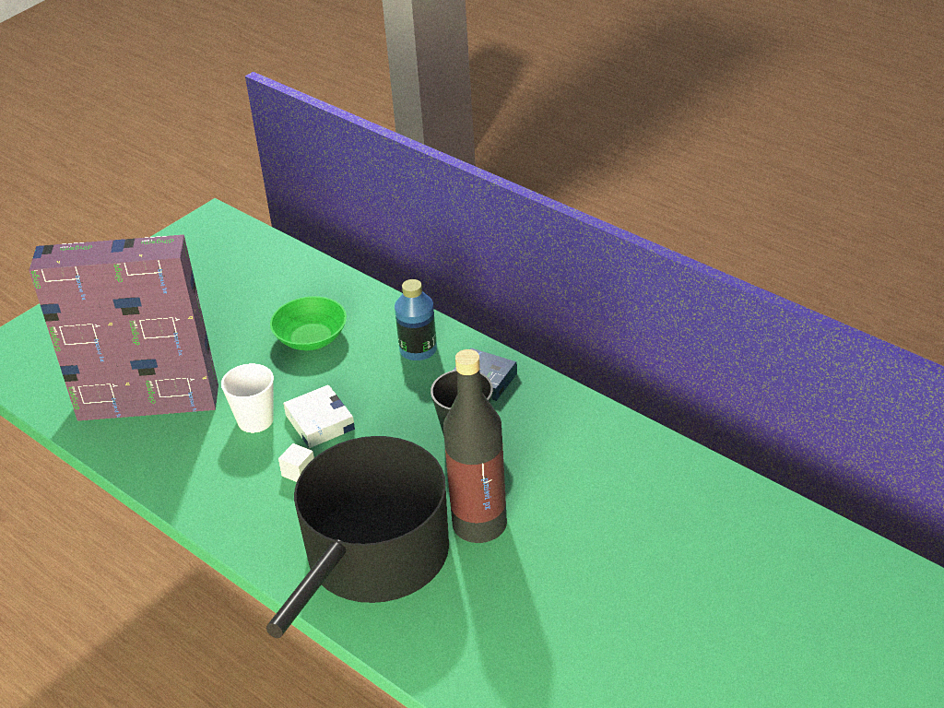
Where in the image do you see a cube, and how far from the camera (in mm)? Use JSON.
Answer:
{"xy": [294, 461], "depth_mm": 2013}

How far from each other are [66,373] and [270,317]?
36.7 centimetres

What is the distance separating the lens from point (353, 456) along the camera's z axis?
6.371 ft

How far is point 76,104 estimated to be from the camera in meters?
4.296

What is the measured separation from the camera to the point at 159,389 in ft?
6.973

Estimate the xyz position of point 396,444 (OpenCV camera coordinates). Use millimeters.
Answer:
(-103, 124, 1927)

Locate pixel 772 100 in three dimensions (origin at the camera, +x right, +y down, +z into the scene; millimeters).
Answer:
(874, -738, 4094)

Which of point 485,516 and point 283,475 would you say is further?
point 283,475

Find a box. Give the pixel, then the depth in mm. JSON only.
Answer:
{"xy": [126, 326], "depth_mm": 2045}

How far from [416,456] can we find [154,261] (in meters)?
0.460

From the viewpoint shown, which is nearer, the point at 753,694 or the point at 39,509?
the point at 753,694

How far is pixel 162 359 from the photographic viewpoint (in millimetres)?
2089

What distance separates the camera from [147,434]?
2.125 m

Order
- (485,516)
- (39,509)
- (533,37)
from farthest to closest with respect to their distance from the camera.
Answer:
(533,37) → (39,509) → (485,516)

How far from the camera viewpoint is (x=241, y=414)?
208.7 cm

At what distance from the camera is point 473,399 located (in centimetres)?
178.3

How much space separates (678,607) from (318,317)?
2.650 feet

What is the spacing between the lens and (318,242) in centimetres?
269.3

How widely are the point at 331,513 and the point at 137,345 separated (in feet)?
1.275
